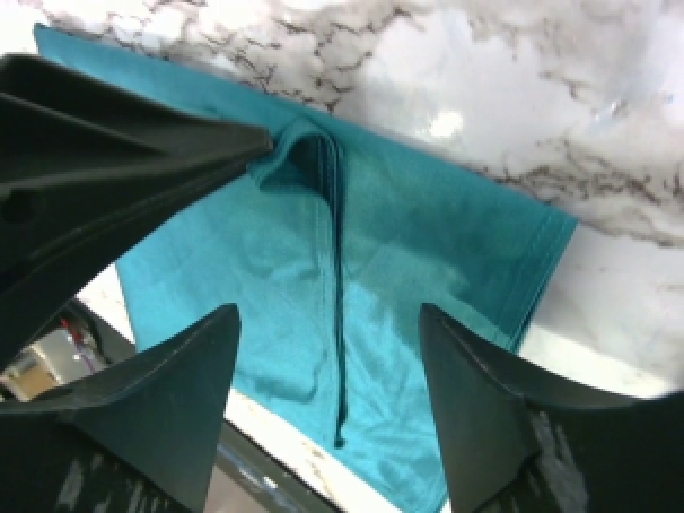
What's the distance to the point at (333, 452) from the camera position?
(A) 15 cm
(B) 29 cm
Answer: (B)
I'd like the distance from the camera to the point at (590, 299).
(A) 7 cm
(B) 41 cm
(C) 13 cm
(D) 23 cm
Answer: (C)
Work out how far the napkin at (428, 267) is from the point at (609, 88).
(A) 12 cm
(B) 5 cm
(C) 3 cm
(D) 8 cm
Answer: (D)
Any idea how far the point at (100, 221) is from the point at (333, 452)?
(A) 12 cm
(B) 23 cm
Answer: (B)
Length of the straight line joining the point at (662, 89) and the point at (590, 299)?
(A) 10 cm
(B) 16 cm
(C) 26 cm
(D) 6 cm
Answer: (D)
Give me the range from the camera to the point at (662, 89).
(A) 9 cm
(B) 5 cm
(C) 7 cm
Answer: (A)
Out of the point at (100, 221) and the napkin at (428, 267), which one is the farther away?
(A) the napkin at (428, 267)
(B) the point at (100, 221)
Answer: (A)
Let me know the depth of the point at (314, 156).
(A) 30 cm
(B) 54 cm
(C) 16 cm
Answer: (C)
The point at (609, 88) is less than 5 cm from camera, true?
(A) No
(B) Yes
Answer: (A)
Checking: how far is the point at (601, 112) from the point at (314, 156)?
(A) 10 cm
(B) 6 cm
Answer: (A)
